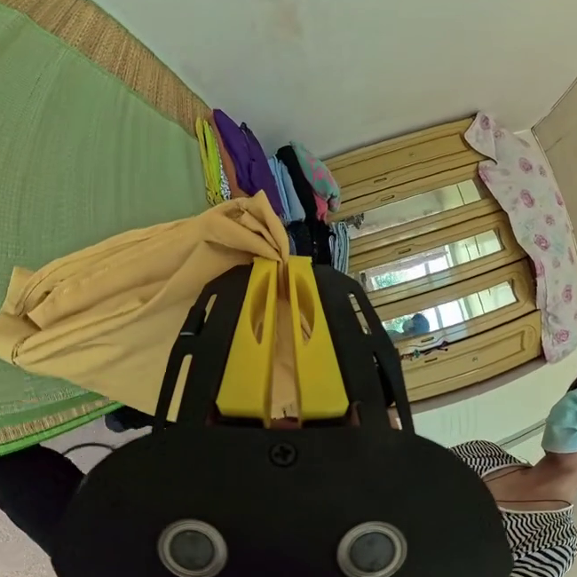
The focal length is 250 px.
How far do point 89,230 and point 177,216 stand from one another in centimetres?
31.2

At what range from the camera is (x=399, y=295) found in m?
1.82

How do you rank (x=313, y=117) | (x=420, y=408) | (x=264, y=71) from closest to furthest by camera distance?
(x=264, y=71) < (x=313, y=117) < (x=420, y=408)

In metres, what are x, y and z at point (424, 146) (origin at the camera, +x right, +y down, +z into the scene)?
(1.084, -1.091, 1.600)

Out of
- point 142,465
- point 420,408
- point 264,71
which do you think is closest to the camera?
point 142,465

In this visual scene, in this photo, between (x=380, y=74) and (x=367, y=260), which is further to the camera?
(x=367, y=260)

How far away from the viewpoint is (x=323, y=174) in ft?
4.29

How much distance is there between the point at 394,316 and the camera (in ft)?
6.02

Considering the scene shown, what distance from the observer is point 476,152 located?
1.46 metres

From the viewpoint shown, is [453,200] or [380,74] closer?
[380,74]

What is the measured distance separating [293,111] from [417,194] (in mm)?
1092

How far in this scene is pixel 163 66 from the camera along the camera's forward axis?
25.96 inches

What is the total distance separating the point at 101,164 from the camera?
16.49 inches

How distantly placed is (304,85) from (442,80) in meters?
0.94

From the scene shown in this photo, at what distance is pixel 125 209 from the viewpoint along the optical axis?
48.2 centimetres

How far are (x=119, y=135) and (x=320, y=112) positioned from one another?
3.994 feet

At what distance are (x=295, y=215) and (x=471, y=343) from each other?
1626 mm

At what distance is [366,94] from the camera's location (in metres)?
1.17

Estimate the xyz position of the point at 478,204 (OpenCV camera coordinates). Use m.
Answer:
(1.475, -0.615, 1.527)

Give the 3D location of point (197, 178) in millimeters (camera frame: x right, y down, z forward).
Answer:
(-331, -393, 815)

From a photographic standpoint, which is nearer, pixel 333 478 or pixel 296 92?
pixel 333 478

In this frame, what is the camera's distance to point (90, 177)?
39.2 centimetres

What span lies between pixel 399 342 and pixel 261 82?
193.3 cm
